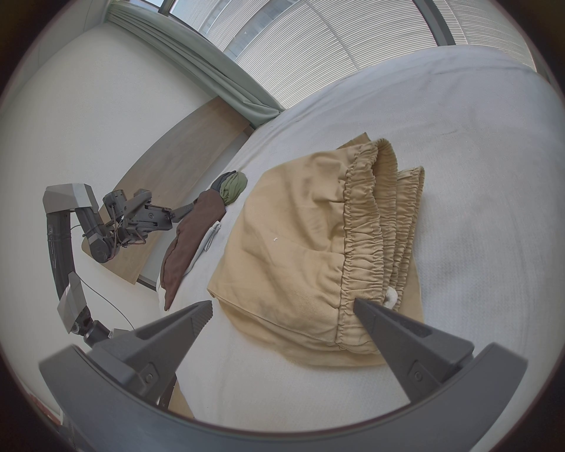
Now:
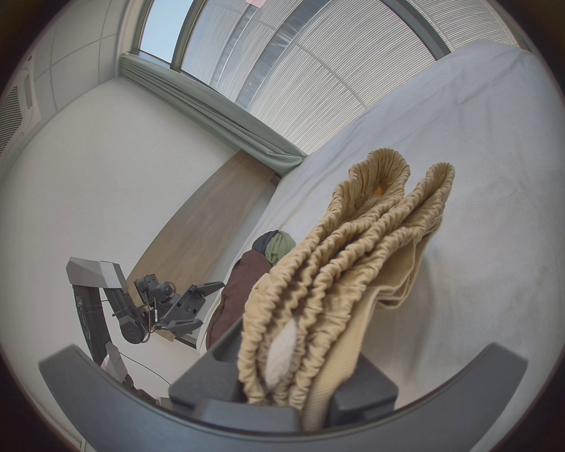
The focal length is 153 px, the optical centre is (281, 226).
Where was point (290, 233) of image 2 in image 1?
[245, 173]
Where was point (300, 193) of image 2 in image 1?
[265, 140]
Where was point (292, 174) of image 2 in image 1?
[265, 126]
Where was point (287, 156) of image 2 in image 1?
[264, 107]
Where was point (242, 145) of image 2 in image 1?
[219, 91]
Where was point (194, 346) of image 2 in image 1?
[154, 288]
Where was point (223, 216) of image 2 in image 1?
[190, 160]
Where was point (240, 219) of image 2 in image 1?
[207, 165]
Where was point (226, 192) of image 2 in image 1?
[195, 137]
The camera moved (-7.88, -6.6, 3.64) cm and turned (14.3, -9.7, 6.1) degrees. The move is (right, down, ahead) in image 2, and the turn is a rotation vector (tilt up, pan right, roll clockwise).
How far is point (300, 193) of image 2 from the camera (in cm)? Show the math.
Match in image 1: (265, 140)
Lens distortion: too large to triangulate
Depth ≈ 69.4 cm
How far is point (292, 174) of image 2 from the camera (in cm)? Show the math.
Match in image 1: (265, 126)
Lens distortion: too large to triangulate
Depth ≈ 114.5 cm
